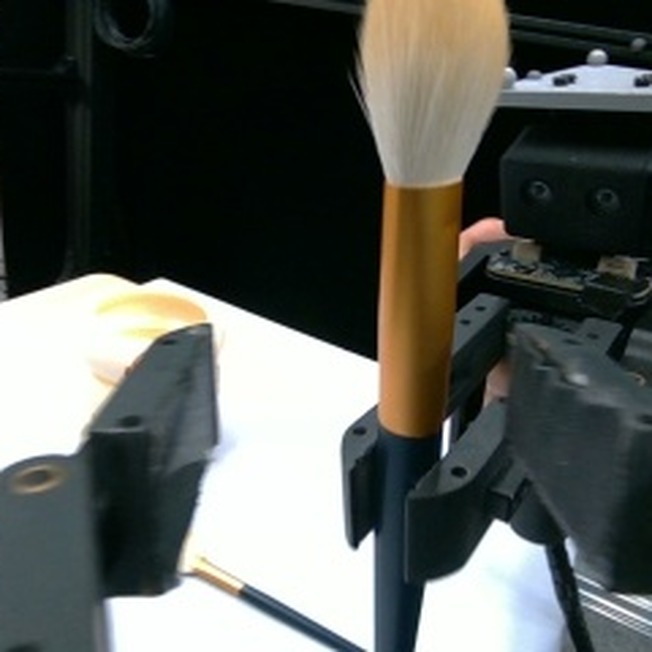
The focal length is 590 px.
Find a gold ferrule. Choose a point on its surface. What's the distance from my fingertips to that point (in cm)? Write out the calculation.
Where the fingertips would meet: at (368, 365), depth ≈ 11.4 cm
Gold ferrule: at (419, 210), depth ≈ 10.3 cm
Forward = object depth − fingertip depth = 10.3 − 11.4 = -1.1 cm
Right of the fingertips ≈ 0.8 cm
Down from the fingertips ≈ -2.8 cm
Total distance = √(forward² + right² + down²) = √((-1.1)² + 0.8² + (-2.8)²) = 3.1 cm
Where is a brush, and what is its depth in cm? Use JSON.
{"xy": [430, 42], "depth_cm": 7.7}
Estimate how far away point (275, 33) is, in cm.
101.2
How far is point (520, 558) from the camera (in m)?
0.40
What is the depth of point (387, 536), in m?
0.12
